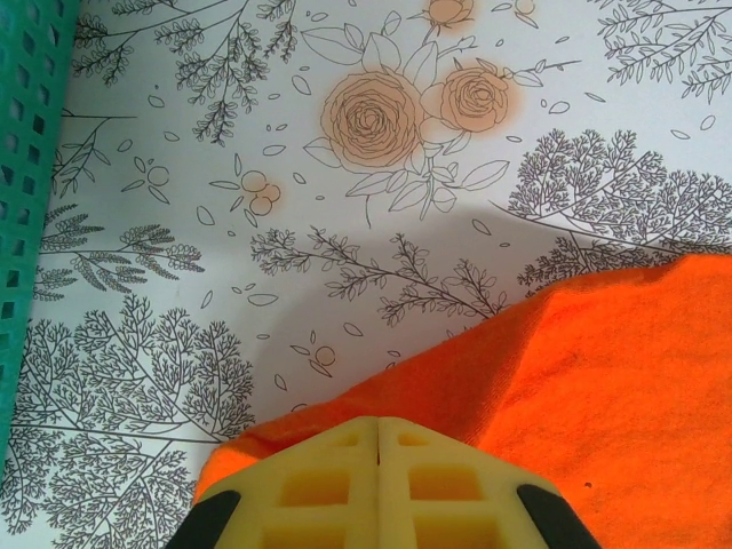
The depth gap between the point at <301, 493> and the farther point at <475, 402> is 89 mm.
In camera coordinates, the point at <196, 405> has a depth of 167 mm.
The distance between the camera and the point at <78, 137> comes out to 171 mm.
The z-distance from the camera to the point at <518, 349> is 163 mm.
Judging by eye, the point at <126, 331> is 168 mm from the camera.
In camera coordinates, the point at <189, 435> has a depth of 166 mm.
